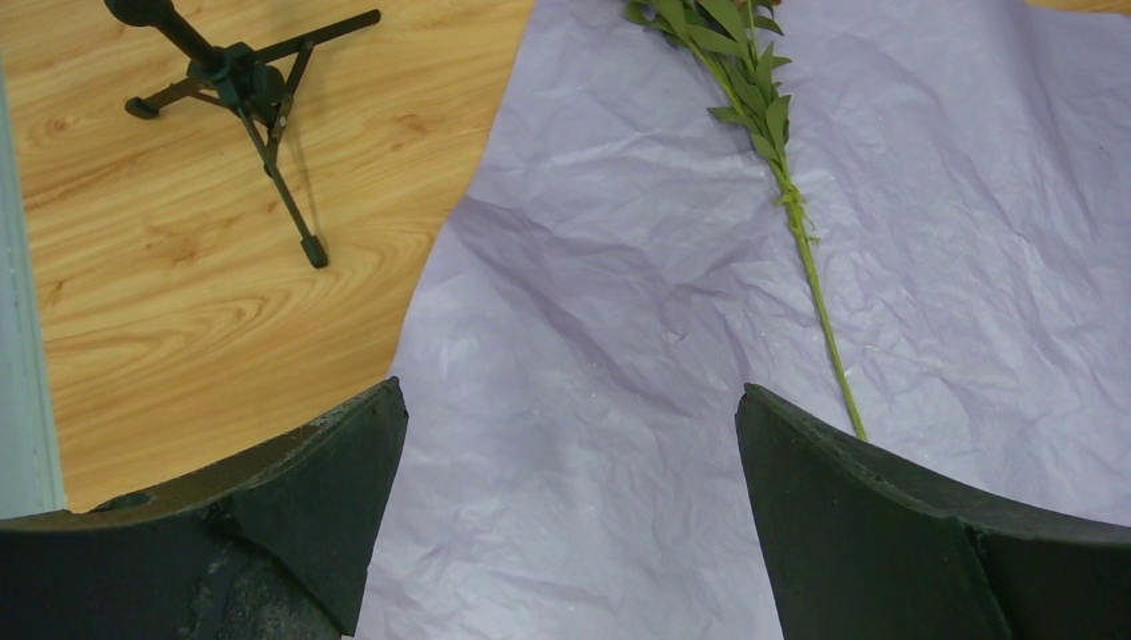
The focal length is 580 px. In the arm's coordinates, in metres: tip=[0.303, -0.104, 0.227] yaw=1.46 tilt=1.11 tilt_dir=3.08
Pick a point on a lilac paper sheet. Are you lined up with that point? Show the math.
Lilac paper sheet: pixel (610, 303)
Spot straight below the gripper: (598, 423)
Error right in the picture ≈ 0.006 m
Error up in the picture ≈ 0.073 m
Picture right, in the arm's axes = (cos(yaw), sin(yaw)) = (cos(1.46), sin(1.46)) = (0.111, 0.994)
Picture up, in the arm's axes = (-sin(yaw), cos(yaw)) = (-0.994, 0.111)
Move = error right · picture right + error up · picture up = 0.006 · (0.111, 0.994) + 0.073 · (-0.994, 0.111) = (-0.072, 0.014) m
Target = tip + move = (0.303, -0.104) + (-0.072, 0.014) = (0.231, -0.090) m
Length of the move = √((-0.072)² + 0.014²) = 0.073 m
Lined up (within 0.02 m)? 0.073 ≥ 0.02, so no
